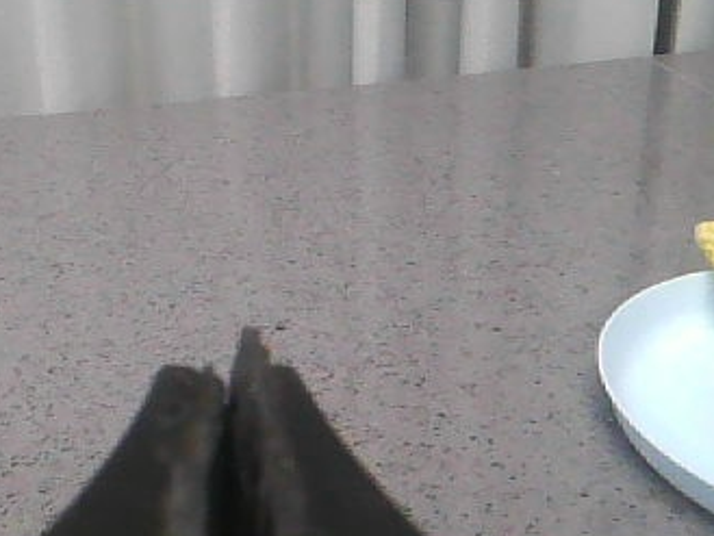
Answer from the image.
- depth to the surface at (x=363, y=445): 42.1cm
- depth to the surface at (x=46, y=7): 73.7cm
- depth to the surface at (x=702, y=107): 76.5cm
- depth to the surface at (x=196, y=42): 79.1cm
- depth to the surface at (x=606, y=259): 56.1cm
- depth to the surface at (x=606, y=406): 44.8cm
